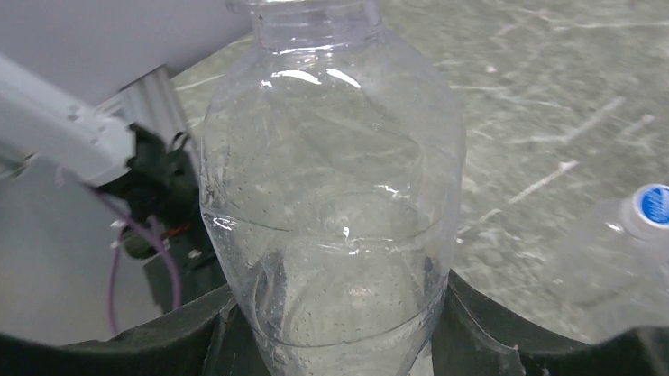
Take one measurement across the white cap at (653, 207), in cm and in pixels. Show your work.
True span ≈ 3.2 cm
Edges: (644, 186), (665, 233)
Apparent span = sqrt((665 - 644)^2 + (233 - 186)^2) = 51 px
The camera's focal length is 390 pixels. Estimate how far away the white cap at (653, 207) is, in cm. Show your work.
Depth = focal length * true span / apparent span = 390 * 3.2 / 51 = 24.5 cm
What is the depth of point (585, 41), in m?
0.541
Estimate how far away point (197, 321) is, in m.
0.084
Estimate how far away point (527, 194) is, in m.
0.478
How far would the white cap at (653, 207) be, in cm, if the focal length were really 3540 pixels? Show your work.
Depth = focal length * true span / apparent span = 3540 * 3.2 / 51 = 222.1 cm
